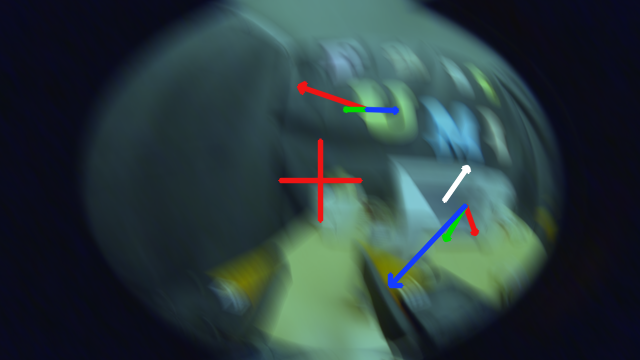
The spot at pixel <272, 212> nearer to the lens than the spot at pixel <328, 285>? No.
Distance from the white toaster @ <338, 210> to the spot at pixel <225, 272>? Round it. Approximately 69 cm.
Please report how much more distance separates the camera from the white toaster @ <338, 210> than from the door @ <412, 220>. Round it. Approximately 41 cm.
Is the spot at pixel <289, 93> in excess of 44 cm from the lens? Yes.
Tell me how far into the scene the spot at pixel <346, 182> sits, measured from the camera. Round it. Approximately 63 cm.
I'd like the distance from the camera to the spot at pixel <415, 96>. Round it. Approximately 72 cm.
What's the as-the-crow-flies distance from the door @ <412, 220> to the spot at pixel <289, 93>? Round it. Approximately 110 cm.
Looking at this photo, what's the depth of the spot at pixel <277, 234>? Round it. Approximately 103 cm.
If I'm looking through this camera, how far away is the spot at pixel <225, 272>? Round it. Approximately 59 cm.
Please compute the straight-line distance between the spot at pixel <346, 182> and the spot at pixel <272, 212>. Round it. Approximately 55 cm.
